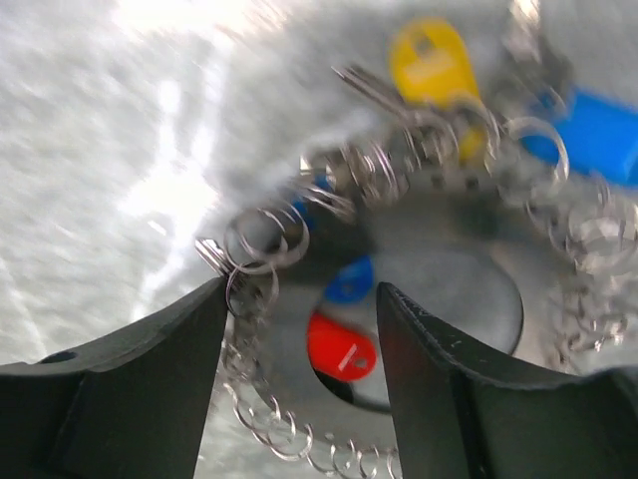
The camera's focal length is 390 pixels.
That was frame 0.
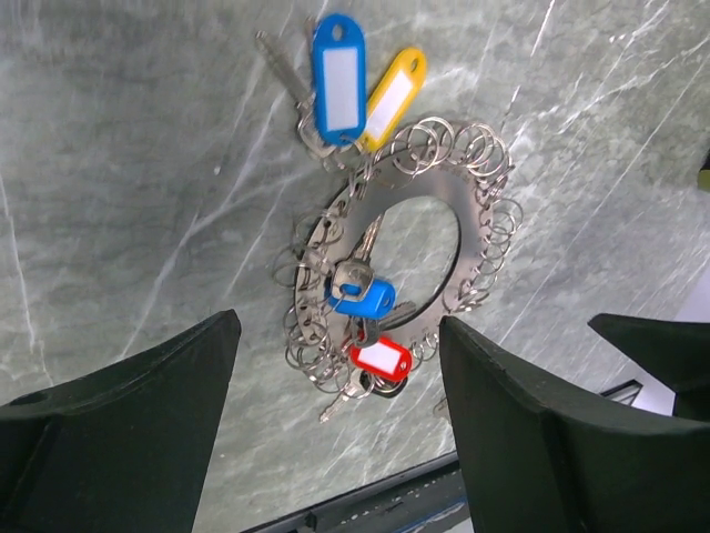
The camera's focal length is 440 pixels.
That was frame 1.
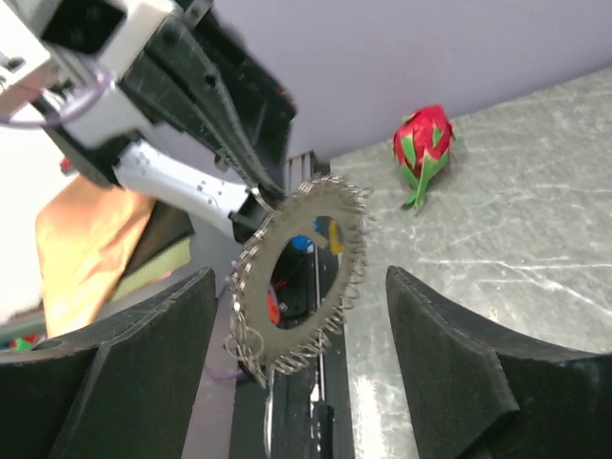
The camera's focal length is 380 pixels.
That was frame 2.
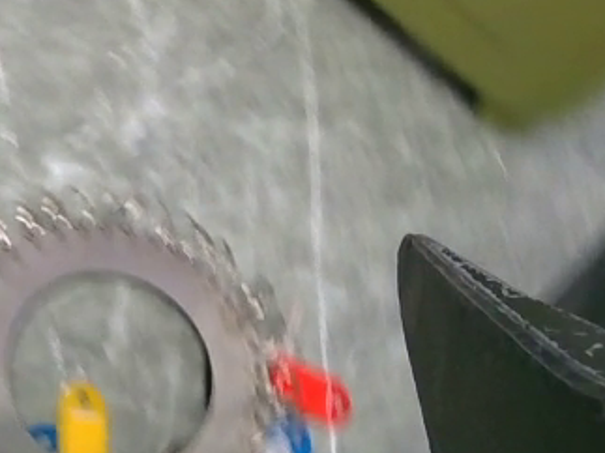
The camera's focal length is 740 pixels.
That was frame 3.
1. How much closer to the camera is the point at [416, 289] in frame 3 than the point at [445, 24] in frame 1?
5.0 cm
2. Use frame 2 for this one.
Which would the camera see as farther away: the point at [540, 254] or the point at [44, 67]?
the point at [44, 67]
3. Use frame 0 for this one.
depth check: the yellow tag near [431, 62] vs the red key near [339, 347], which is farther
the red key
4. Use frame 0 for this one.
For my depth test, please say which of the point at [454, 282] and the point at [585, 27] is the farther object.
the point at [454, 282]
